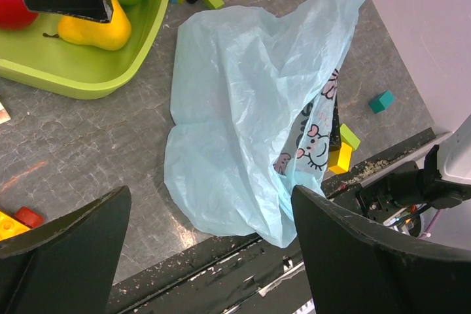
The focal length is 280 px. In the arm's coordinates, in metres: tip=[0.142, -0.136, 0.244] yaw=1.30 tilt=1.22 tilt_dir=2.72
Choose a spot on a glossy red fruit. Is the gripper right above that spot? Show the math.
Glossy red fruit: at (6, 14)
Spot straight below the gripper: (141, 225)
Gap right in the image ≈ -0.174 m
Gap up in the image ≈ 0.223 m
Image right, in the arm's axes = (cos(yaw), sin(yaw)) = (cos(1.30), sin(1.30)) = (0.267, 0.964)
Image up, in the arm's axes = (-sin(yaw), cos(yaw)) = (-0.964, 0.267)
Move = gap right * image right + gap up * image up = -0.174 * (0.267, 0.964) + 0.223 * (-0.964, 0.267) = (-0.261, -0.108) m
New position = tip + move = (0.142, -0.136) + (-0.261, -0.108) = (-0.119, -0.244) m
Length of the move = sqrt((-0.261)^2 + (-0.108)^2) = 0.282 m
Lined up (within 0.02 m)? 0.282 >= 0.02, so no
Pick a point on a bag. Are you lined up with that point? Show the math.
Bag: at (259, 61)
Spot straight below the gripper: (141, 225)
Gap right in the image ≈ 0.091 m
Gap up in the image ≈ 0.166 m
Image right, in the arm's axes = (cos(yaw), sin(yaw)) = (cos(1.30), sin(1.30)) = (0.267, 0.964)
Image up, in the arm's axes = (-sin(yaw), cos(yaw)) = (-0.964, 0.267)
Move = gap right * image right + gap up * image up = 0.091 * (0.267, 0.964) + 0.166 * (-0.964, 0.267) = (-0.136, 0.132) m
New position = tip + move = (0.142, -0.136) + (-0.136, 0.132) = (0.006, -0.004) m
Length of the move = sqrt((-0.136)^2 + 0.132^2) = 0.190 m
Lined up (within 0.02 m)? 0.190 >= 0.02, so no
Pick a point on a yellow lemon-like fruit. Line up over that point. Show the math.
Yellow lemon-like fruit: at (106, 36)
Spot straight below the gripper: (141, 225)
Gap right in the image ≈ -0.068 m
Gap up in the image ≈ 0.227 m
Image right, in the arm's axes = (cos(yaw), sin(yaw)) = (cos(1.30), sin(1.30)) = (0.267, 0.964)
Image up, in the arm's axes = (-sin(yaw), cos(yaw)) = (-0.964, 0.267)
Move = gap right * image right + gap up * image up = -0.068 * (0.267, 0.964) + 0.227 * (-0.964, 0.267) = (-0.237, -0.005) m
New position = tip + move = (0.142, -0.136) + (-0.237, -0.005) = (-0.095, -0.141) m
Length of the move = sqrt((-0.237)^2 + (-0.005)^2) = 0.237 m
Already lined up (within 0.02 m)? 0.237 >= 0.02, so no
